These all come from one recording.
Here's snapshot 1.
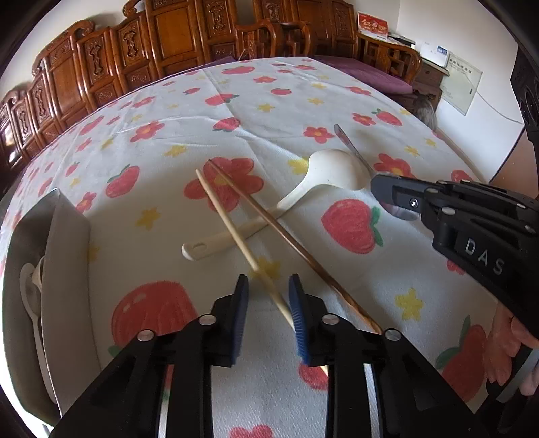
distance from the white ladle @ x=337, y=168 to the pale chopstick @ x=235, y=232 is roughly 9 centimetres
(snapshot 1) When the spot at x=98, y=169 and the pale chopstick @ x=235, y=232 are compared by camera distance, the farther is the spot at x=98, y=169.
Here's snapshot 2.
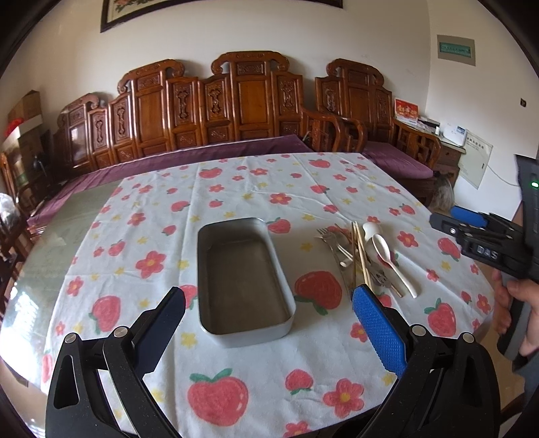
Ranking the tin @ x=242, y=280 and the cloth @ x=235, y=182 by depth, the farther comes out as the cloth.
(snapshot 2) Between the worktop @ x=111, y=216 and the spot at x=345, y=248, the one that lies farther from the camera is the worktop @ x=111, y=216.
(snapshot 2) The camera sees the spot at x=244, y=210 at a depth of 49 centimetres.
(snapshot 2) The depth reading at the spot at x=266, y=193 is 54 centimetres.
